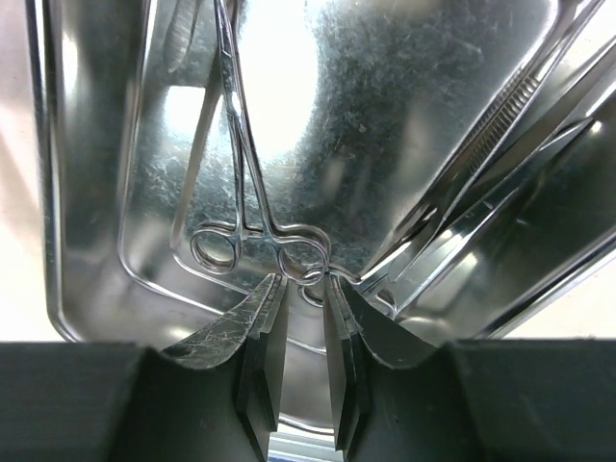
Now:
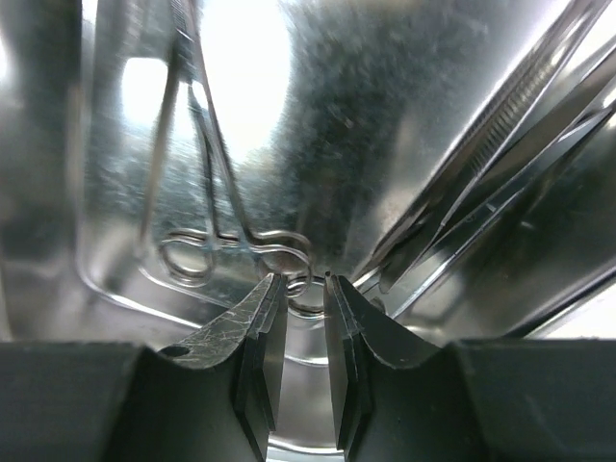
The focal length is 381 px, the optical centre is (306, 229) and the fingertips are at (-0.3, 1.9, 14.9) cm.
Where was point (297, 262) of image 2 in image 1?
[314, 253]
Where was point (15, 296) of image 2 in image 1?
[69, 280]
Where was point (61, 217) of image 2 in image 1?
[109, 208]
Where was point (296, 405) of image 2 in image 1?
[309, 392]
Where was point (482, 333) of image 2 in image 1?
[481, 325]
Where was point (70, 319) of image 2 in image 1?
[111, 301]
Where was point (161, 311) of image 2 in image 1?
[188, 297]
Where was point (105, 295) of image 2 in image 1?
[141, 282]
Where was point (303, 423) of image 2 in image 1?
[316, 407]
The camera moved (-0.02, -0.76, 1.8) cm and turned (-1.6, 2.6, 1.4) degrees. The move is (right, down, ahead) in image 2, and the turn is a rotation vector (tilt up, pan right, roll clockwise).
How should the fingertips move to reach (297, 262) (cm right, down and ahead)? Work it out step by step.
In image 1: (314, 253)
Lens distortion: small
Corrected for the turn = (314, 253) rotated by (1.6, -2.6, -1.4) degrees = (297, 242)
Shift in y = 242 - 262 = -20 px
Pixels from centre = 242 - 229 = 13 px
Depth = (focal length * move down - pixels from centre * move ahead) / shift = (381 * (-0.76) - 13 * 1.8) / (-20) = (-289.56 - 23.4) / (-20) = -312.96 / (-20) = 15.6 cm
Right of the camera = (x - centre x) * depth / focal length = (297 - 306) * 15.6 / 381 = -0.4 cm
Down from the camera = (y - centre y) * depth / focal length = (262 - 229) * 15.6 / 381 = 1.4 cm
From the fingertips = (right, down, depth) - fingertips = (-0.4, 1.4, 15.6) - (-0.3, 1.9, 14.9) = (-0.1, -0.5, 0.7) cm
Would closing now pinch that exact spot? maybe
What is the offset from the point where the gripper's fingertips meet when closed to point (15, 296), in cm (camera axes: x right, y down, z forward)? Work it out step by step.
In image 1: (69, 280)
Lens distortion: small
Corrected for the turn = (69, 280) rotated by (1.6, -2.6, -1.4) degrees = (46, 277)
Shift in x = 46 - 15 = 31 px
Pixels from centre = 46 - 306 = -260 px
Depth = (focal length * move right - pixels from centre * move ahead) / shift = (381 * (-0.02) - (-260) * 1.8) / 31 = (-7.62 - (-468)) / 31 = 460.38 / 31 = 14.9 cm
Right of the camera ~ -11.6 cm
Down from the camera ~ 2.7 cm
From the fingertips = (right, down, depth) - fingertips = (-11.6, 2.7, 14.9) - (-0.3, 1.9, 14.9) = (-11.3, 0.8, 0.0) cm
Would closing now pinch that exact spot? no
